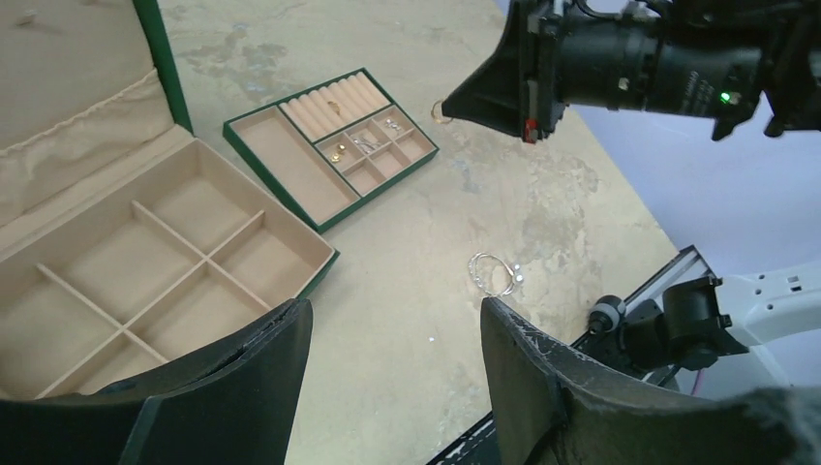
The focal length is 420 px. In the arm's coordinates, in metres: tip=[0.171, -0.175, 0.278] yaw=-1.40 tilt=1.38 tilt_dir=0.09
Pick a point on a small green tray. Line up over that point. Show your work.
Small green tray: at (323, 178)
Going straight down, the gripper lands at: (284, 408)
Gap right in the picture ≈ 0.005 m
Gap up in the picture ≈ 0.247 m
Picture right, in the arm's axes = (cos(yaw), sin(yaw)) = (cos(-1.40), sin(-1.40)) = (0.170, -0.985)
Picture up, in the arm's axes = (-sin(yaw), cos(yaw)) = (0.985, 0.170)
Move = gap right * picture right + gap up * picture up = 0.005 * (0.170, -0.985) + 0.247 * (0.985, 0.170) = (0.244, 0.037) m
New position = tip + move = (0.171, -0.175) + (0.244, 0.037) = (0.415, -0.138) m
Length of the move = sqrt(0.244^2 + 0.037^2) = 0.247 m
Lined up before moving (within 0.02 m)? 0.247 >= 0.02, so no
